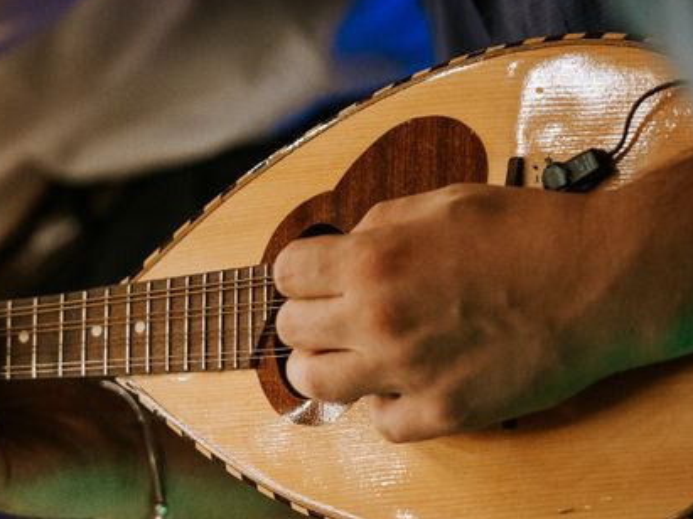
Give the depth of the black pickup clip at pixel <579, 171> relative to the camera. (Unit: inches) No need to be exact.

Around 25 inches.

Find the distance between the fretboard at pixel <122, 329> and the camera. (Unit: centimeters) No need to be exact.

The camera is 76 centimeters from the fretboard at pixel <122, 329>.

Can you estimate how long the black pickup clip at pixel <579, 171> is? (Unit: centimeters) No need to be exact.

close to 3 centimeters

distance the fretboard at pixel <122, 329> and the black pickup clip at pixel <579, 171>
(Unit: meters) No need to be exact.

0.21 meters

